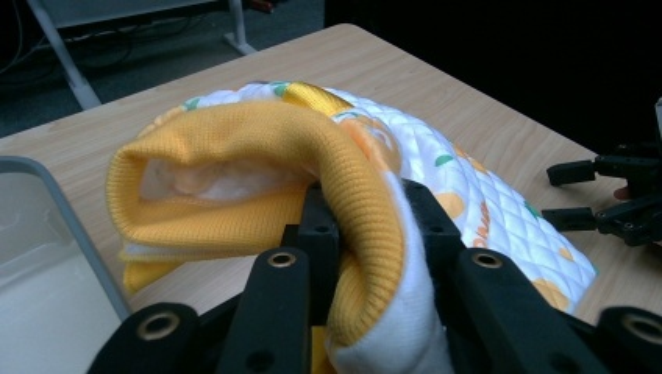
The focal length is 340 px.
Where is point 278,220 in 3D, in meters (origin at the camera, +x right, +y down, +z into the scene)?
(-0.018, 0.011, 0.114)

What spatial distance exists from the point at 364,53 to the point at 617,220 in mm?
386

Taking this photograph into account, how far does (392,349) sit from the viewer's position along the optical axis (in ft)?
0.224

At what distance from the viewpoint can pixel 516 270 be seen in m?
0.068

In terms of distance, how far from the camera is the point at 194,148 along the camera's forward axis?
0.098 metres

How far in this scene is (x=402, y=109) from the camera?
43.7cm

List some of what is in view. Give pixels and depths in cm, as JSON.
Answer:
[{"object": "grey plastic bin", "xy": [47, 257], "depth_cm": 26.2}, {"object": "yellow ribbed cuff", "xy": [258, 147], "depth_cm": 9.6}]

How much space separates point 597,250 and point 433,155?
287 mm

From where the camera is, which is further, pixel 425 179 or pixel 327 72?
pixel 327 72

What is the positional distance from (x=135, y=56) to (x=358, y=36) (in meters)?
1.482

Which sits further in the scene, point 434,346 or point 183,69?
point 183,69

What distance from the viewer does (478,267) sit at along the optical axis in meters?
0.069

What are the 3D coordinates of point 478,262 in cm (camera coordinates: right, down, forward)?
(3.1, 1.6, 7.2)

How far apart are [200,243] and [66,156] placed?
0.319 metres

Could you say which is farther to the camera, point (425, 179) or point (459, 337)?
point (425, 179)

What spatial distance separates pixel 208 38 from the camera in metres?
1.792

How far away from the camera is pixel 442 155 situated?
138 millimetres

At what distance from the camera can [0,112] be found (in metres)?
1.276
